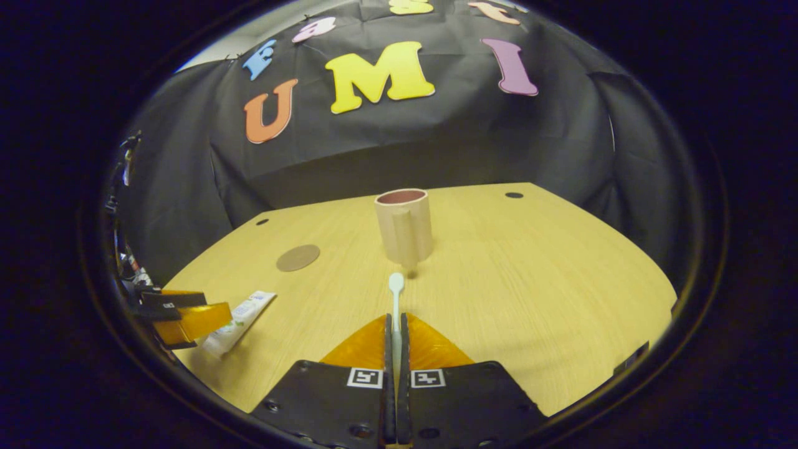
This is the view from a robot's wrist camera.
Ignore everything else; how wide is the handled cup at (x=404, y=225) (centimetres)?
7.4
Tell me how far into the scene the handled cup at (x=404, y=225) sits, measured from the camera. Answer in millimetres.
241
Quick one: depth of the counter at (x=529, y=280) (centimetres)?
21.5
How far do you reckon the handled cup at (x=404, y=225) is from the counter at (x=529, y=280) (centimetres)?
18.5
